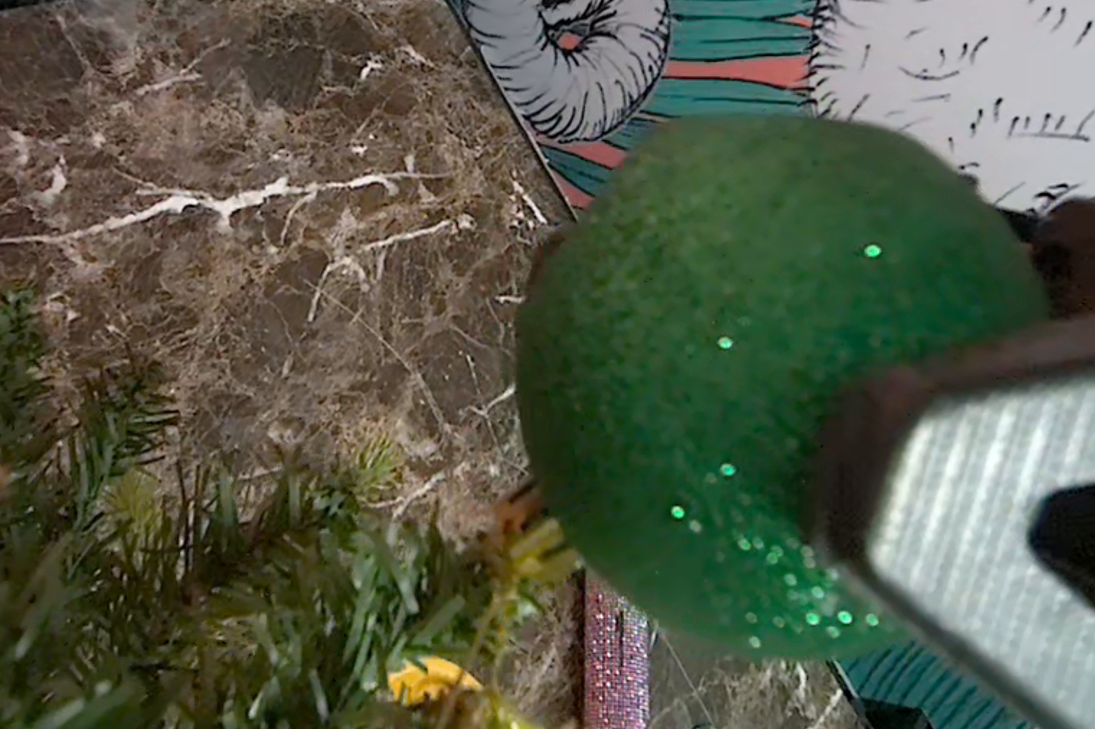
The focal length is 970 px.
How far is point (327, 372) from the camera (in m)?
0.57
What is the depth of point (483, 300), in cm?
67.0
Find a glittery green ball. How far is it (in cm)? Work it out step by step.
Location: (783, 254)
Edges: (649, 614), (864, 126)
Size in pixels = sqrt((864 - 649)**2 + (614 - 126)**2) = 533 px
Real size ~ 5.1 cm
Distance from the camera = focal length * real size / size in pixels = 970 * 5.1 / 533 = 9.3 cm
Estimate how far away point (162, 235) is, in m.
0.54
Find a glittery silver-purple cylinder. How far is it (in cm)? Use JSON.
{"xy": [618, 722], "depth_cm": 55.9}
